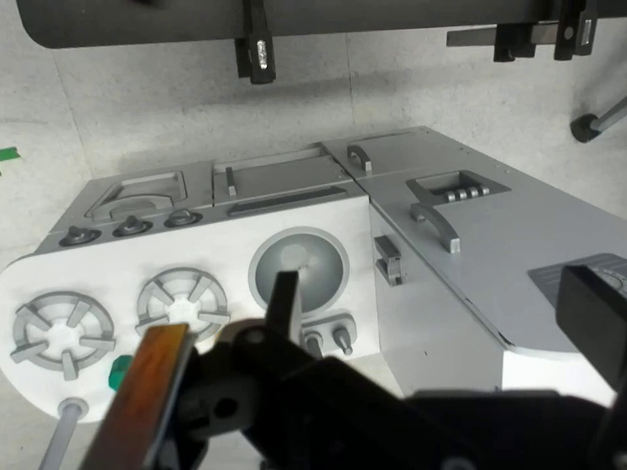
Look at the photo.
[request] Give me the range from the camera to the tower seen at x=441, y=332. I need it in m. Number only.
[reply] 0.55
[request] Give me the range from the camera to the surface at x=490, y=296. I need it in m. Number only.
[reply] 0.47
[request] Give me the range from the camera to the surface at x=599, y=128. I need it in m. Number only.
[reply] 1.24
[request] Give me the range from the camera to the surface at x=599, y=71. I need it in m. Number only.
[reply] 1.25
